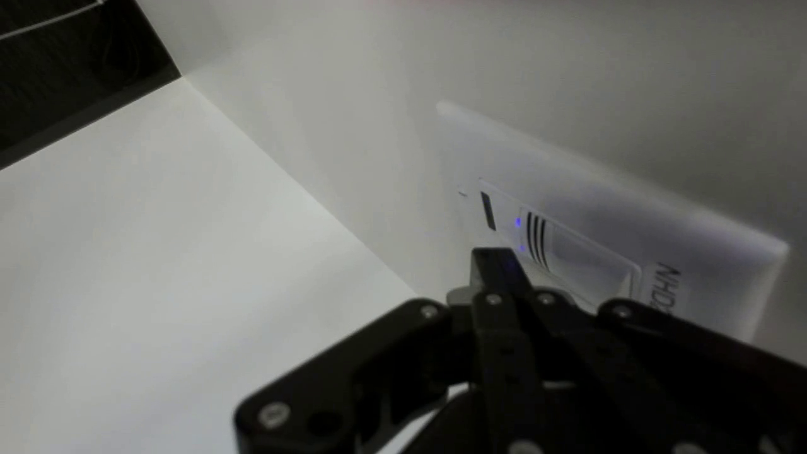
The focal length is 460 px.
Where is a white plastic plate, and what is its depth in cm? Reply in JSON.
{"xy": [605, 189], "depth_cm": 12.5}
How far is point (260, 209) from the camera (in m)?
0.486
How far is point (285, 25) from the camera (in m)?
0.262
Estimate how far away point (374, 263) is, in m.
0.400
